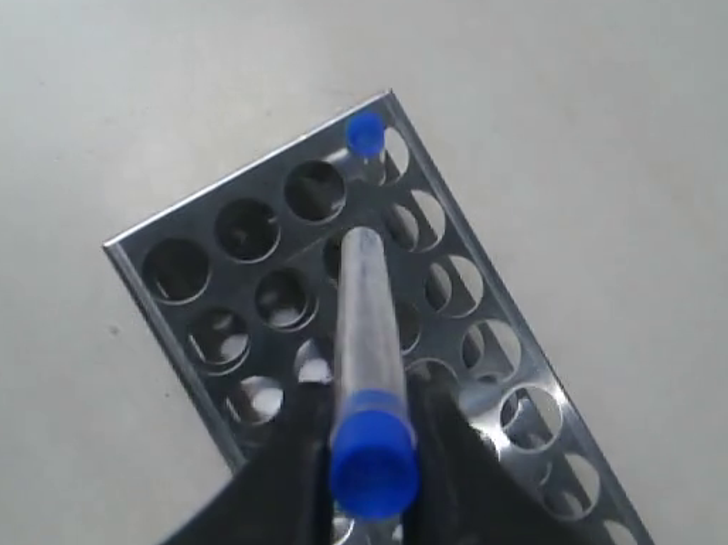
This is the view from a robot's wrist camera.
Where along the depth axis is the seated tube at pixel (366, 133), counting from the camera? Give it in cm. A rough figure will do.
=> About 20 centimetres.
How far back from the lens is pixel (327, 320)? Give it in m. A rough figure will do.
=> About 0.23 metres.
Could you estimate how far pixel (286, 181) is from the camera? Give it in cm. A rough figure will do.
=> About 23 centimetres.
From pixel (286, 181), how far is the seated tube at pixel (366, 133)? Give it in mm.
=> About 40 millimetres.
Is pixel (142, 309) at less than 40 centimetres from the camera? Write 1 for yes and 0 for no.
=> 1
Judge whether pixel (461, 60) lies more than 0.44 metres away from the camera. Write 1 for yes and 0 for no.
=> 0
